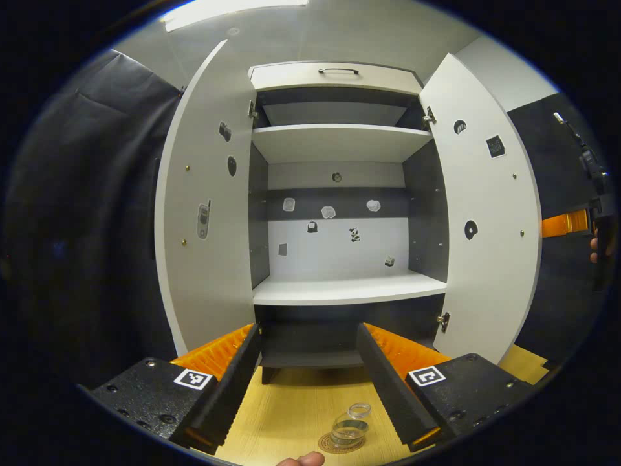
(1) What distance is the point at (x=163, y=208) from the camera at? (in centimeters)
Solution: 16.2 centimeters
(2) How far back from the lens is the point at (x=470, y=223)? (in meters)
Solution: 0.319 meters
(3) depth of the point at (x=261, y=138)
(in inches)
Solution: 19.0 inches
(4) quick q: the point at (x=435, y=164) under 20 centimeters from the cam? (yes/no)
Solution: No
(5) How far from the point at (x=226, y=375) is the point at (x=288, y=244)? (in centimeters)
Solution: 61.2 centimeters
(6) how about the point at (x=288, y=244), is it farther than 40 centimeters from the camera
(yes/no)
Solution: Yes
